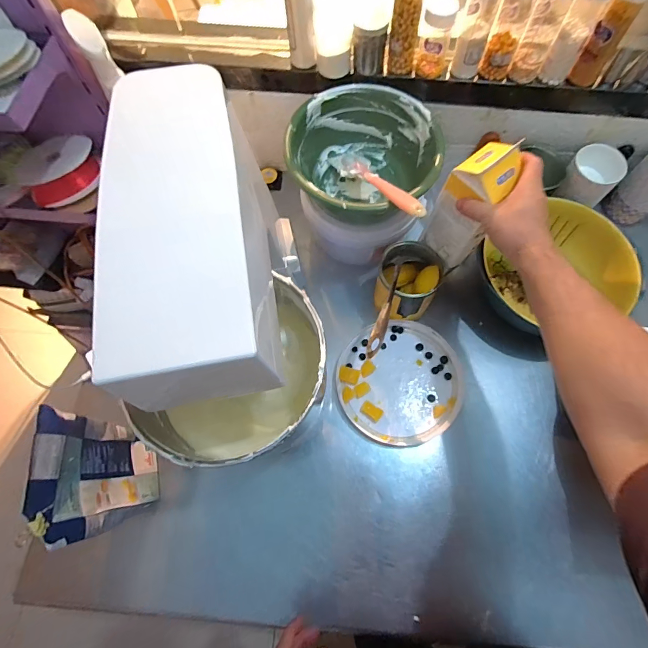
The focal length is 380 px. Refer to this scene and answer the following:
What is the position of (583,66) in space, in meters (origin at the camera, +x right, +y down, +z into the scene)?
(0.386, -0.381, 0.536)

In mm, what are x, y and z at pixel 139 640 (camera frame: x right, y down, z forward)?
(-535, 926, 1125)

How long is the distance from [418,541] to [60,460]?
0.466 m

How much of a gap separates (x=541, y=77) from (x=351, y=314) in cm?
46.9

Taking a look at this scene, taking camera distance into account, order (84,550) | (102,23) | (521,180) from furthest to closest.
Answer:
(102,23) → (84,550) → (521,180)

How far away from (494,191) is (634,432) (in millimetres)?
292

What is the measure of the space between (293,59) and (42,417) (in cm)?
58.7

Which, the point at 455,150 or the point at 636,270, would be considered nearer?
the point at 636,270

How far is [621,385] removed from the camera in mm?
304

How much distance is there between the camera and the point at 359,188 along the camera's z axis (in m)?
0.631

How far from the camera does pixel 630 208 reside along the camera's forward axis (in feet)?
2.202

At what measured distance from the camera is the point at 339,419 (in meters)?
0.595

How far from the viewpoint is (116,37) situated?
617mm

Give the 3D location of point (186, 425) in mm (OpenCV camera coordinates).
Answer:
(-175, 131, 494)

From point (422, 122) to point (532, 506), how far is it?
605mm

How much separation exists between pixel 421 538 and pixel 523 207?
0.467 metres

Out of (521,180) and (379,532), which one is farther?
(379,532)

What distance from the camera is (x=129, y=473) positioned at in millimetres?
544

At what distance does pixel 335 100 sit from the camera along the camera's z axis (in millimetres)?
590

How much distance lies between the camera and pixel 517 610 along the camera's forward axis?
49.8 centimetres

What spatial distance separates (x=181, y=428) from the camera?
490mm

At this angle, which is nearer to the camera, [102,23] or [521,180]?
[521,180]

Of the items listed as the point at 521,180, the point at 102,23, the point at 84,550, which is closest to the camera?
the point at 521,180
